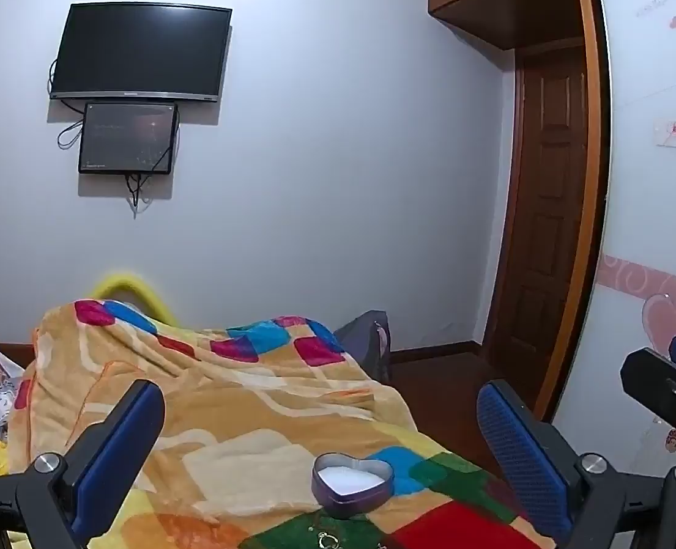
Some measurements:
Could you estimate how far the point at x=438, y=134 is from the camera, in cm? The point at x=438, y=134 appears at a camera distance of 190.0 centimeters.
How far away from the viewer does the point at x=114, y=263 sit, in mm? The distance between the lens and the point at x=114, y=263 is 1381 millimeters.
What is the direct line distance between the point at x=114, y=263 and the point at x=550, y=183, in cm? The straight-line distance between the point at x=114, y=263 and the point at x=550, y=183 is 221.7 centimeters.
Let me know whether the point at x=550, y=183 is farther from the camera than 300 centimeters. no
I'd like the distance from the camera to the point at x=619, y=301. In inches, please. The distance between the lens and the point at x=619, y=301 is 38.3 inches.
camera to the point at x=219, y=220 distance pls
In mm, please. The range from the camera to the point at x=219, y=220 is 1537 millimeters.
